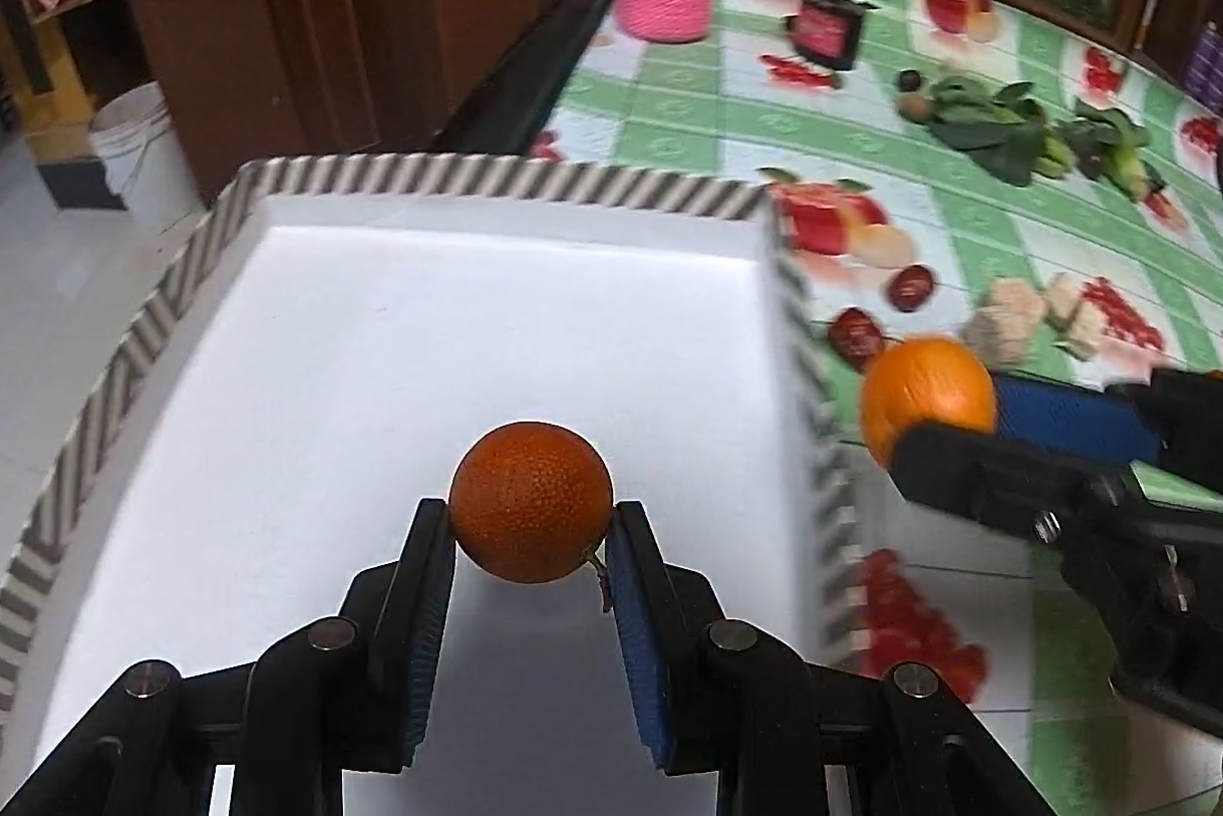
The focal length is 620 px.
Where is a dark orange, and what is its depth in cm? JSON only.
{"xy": [530, 502], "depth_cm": 10.6}
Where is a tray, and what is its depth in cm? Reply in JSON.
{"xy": [496, 190], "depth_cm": 24.4}
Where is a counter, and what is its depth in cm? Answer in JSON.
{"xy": [987, 220], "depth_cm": 28.8}
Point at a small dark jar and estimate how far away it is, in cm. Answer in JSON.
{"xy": [826, 29], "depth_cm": 39.0}
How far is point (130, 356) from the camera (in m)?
0.177
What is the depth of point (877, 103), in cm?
37.4
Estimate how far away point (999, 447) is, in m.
0.092
